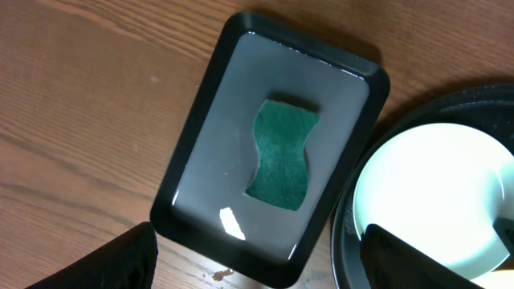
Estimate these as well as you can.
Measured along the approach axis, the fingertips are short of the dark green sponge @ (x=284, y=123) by 199mm.
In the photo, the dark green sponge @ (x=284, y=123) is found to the right of the gripper.
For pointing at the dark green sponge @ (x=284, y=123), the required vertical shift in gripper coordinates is down.
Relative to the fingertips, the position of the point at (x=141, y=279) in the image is lower.
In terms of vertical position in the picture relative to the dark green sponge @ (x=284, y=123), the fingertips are further down.
